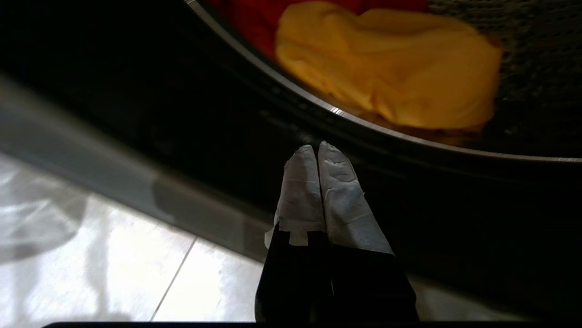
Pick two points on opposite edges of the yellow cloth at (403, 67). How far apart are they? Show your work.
Actual size ≈ 15.9 cm
Edge pixels: (276, 49), (498, 81)
Apparent size = sqrt((498 - 276)^2 + (81 - 49)^2) = 224 px
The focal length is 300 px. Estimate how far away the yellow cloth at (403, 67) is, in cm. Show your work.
Depth = focal length * actual size / apparent size = 300 * 15.9 / 224 = 21.3 cm
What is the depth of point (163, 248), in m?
0.505
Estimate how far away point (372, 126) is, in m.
0.233
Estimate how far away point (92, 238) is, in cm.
47.6
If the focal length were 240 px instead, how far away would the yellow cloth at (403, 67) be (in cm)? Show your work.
Depth = focal length * actual size / apparent size = 240 * 15.9 / 224 = 17.0 cm
